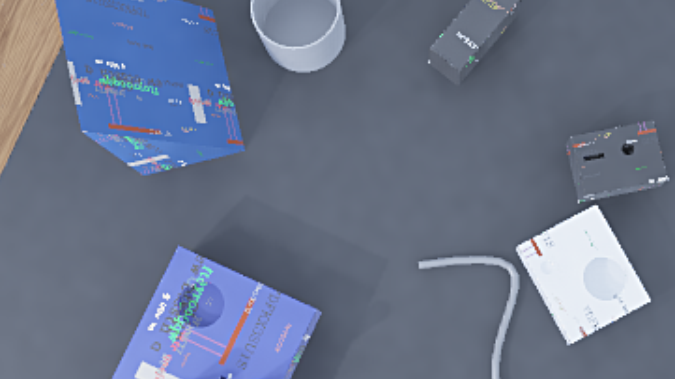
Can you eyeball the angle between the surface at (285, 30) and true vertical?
90°
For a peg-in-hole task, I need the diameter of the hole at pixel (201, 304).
3.9 centimetres
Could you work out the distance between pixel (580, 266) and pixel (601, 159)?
9.4 centimetres
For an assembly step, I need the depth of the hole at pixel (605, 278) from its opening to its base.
1.3 centimetres
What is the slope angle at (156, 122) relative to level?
60°
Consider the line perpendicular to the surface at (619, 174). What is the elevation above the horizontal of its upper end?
90°
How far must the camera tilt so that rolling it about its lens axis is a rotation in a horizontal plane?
12°
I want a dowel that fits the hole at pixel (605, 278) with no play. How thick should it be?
3.9 centimetres
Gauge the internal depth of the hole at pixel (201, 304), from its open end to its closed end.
1.1 centimetres
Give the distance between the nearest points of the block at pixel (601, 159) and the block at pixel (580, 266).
0.8 centimetres
